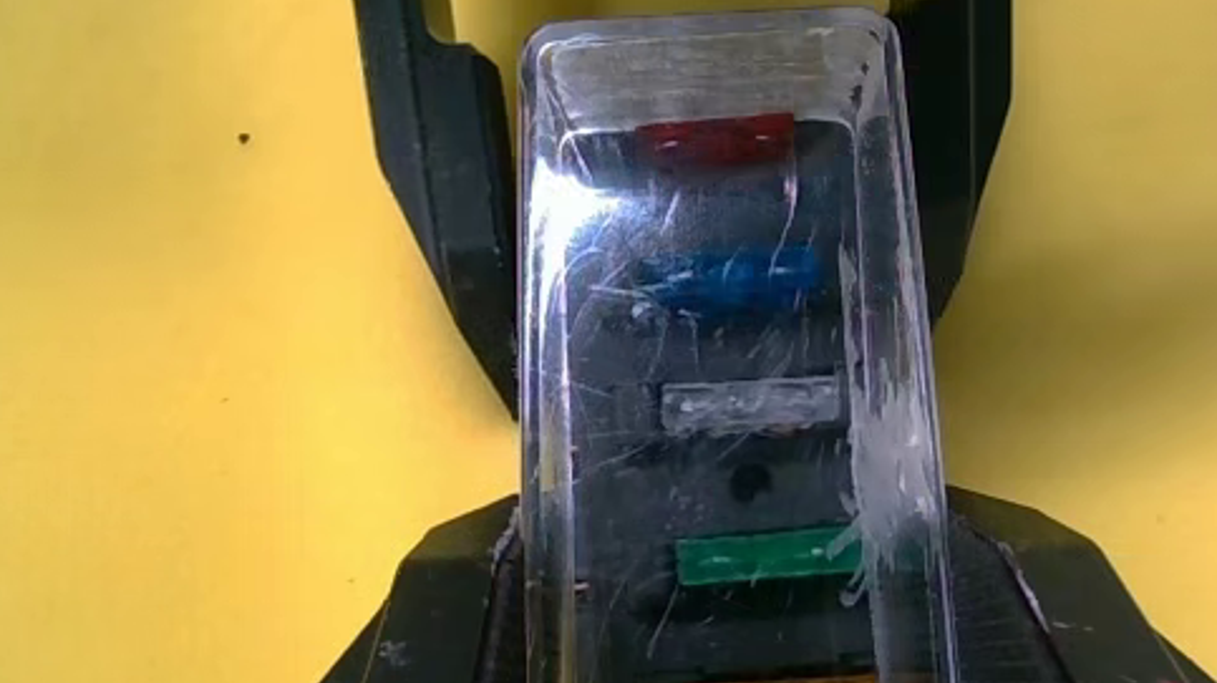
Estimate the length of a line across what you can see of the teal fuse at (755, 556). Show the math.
Actual size ≈ 1.7 cm
Endpoints: (679, 563), (860, 548)
Size in pixels = √((860 − 679)² + (563 − 548)²) = 182 px
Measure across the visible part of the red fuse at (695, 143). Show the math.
Actual size ≈ 1.5 cm
Endpoints: (642, 148), (793, 136)
Size in pixels = √((793 − 642)² + (148 − 136)²) = 151 px
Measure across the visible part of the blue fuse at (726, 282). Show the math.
Actual size ≈ 1.8 cm
Endpoints: (641, 288), (819, 277)
Size in pixels = √((819 − 641)² + (288 − 277)²) = 178 px
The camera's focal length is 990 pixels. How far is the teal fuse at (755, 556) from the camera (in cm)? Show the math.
Distance = focal length × actual size ÷ size in pixels = 990 × 1.7 ÷ 182 = 9.2 cm
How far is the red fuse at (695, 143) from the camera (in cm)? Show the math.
Distance = focal length × actual size ÷ size in pixels = 990 × 1.5 ÷ 151 = 9.8 cm
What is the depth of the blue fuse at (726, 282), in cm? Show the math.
Distance = focal length × actual size ÷ size in pixels = 990 × 1.8 ÷ 178 = 10.0 cm
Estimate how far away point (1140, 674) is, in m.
0.07
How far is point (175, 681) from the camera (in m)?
0.13
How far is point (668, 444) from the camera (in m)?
0.09
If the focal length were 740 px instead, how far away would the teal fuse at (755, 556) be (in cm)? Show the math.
Distance = focal length × actual size ÷ size in pixels = 740 × 1.7 ÷ 182 = 6.9 cm
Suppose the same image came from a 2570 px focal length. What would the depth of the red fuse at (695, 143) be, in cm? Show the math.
Distance = focal length × actual size ÷ size in pixels = 2570 × 1.5 ÷ 151 = 25.5 cm
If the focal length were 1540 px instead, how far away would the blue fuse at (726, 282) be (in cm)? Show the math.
Distance = focal length × actual size ÷ size in pixels = 1540 × 1.8 ÷ 178 = 15.6 cm
